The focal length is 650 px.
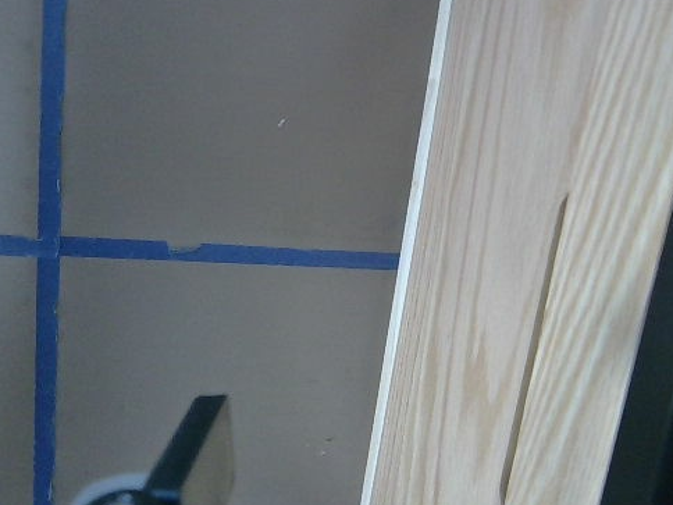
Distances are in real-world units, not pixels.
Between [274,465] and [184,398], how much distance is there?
0.067m

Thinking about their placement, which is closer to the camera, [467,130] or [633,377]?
[633,377]

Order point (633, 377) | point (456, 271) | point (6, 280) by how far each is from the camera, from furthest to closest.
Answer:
point (6, 280)
point (456, 271)
point (633, 377)

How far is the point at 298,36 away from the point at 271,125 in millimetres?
46

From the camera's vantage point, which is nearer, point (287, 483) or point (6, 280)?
point (6, 280)

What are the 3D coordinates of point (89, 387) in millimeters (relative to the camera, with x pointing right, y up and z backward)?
(-125, -69, -340)

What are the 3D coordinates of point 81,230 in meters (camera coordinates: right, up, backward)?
(-0.123, 0.011, -0.322)

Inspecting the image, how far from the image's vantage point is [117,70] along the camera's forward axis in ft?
1.020

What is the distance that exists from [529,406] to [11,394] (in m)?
0.252

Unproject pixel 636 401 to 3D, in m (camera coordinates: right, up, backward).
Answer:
(0.057, -0.028, -0.120)

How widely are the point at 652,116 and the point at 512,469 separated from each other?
13.1 cm

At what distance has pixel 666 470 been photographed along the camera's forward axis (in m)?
0.114

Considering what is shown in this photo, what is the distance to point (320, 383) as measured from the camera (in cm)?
37.0

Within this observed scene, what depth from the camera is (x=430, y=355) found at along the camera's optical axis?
0.314m

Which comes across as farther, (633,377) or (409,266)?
(409,266)

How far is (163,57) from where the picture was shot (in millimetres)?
314

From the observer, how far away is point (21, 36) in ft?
0.979

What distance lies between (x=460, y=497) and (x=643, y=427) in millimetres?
165

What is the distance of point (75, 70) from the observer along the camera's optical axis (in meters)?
0.307

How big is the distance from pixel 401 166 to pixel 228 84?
0.327 feet

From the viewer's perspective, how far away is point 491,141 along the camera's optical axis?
27.2cm

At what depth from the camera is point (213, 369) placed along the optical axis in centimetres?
35.3

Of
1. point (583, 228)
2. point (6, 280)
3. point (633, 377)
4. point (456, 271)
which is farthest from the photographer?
point (6, 280)
